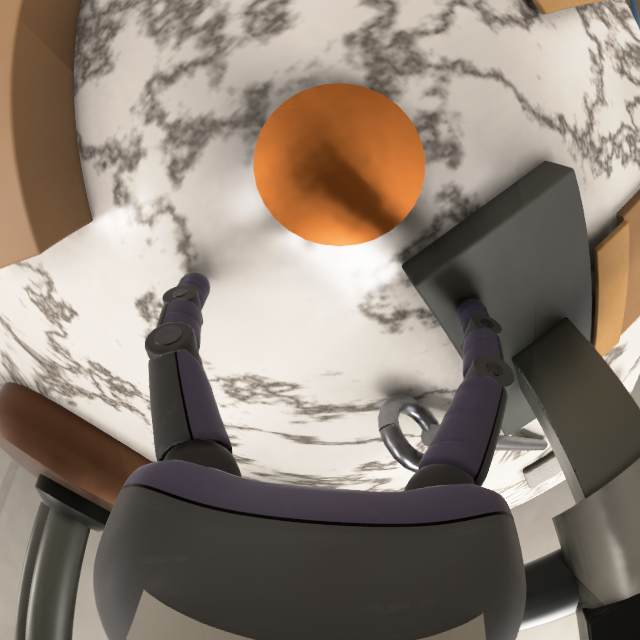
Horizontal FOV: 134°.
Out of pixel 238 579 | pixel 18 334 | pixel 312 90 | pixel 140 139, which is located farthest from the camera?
pixel 18 334

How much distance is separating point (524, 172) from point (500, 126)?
0.032 metres

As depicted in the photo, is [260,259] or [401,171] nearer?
[401,171]

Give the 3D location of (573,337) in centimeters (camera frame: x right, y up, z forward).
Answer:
(17.4, -1.2, 13.0)

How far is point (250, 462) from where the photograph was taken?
0.297 m

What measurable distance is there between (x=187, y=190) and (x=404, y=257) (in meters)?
0.124

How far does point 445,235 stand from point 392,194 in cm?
5.1

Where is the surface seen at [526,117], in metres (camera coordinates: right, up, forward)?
(0.116, 0.114, 0.091)

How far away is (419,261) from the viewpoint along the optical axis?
0.137 metres

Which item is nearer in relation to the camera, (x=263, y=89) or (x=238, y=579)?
(x=238, y=579)

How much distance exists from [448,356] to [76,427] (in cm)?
44.9

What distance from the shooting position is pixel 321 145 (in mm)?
90

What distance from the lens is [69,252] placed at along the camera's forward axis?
5.11 inches

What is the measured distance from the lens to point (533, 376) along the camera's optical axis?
0.141 m

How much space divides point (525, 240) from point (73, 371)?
1.286 feet

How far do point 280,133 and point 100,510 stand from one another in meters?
0.582

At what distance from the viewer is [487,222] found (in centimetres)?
11.5

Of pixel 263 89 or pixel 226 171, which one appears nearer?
pixel 263 89

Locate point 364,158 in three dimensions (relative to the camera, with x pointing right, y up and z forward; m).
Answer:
(0.017, 0.063, 0.094)

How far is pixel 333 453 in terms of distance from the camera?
0.282 m

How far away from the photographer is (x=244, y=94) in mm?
93

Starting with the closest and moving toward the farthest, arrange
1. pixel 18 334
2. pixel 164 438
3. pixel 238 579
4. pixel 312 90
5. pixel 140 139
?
1. pixel 238 579
2. pixel 164 438
3. pixel 312 90
4. pixel 140 139
5. pixel 18 334

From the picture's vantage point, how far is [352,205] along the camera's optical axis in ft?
0.346
